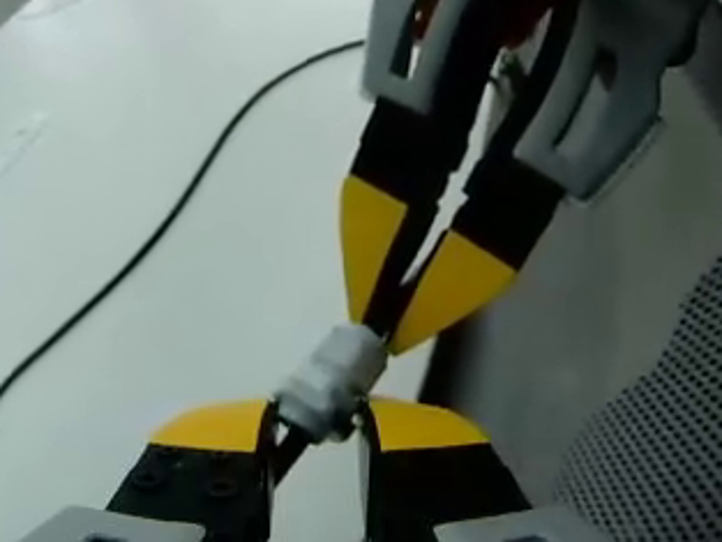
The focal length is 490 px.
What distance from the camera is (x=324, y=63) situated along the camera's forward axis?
0.502 metres

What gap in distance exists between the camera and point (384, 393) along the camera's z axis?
307mm

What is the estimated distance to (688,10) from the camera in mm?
77

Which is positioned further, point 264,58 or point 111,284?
point 264,58

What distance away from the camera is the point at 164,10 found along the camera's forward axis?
668mm

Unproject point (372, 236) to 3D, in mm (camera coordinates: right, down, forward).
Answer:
(3, -9, 134)

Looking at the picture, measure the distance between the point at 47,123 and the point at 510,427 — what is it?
0.657 metres

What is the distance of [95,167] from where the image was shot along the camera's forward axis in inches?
18.80

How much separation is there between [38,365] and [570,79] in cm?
43.3

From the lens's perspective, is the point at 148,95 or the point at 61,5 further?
the point at 61,5

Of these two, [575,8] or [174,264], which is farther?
[174,264]

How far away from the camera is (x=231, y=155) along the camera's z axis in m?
0.448

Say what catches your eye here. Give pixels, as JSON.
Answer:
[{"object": "cable gland", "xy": [328, 377]}]

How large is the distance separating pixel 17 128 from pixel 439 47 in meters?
0.704

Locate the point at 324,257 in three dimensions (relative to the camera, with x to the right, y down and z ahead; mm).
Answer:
(-28, -10, 369)

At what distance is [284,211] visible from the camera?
0.400 meters

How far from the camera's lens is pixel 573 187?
0.105m

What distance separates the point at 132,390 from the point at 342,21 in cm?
47.9
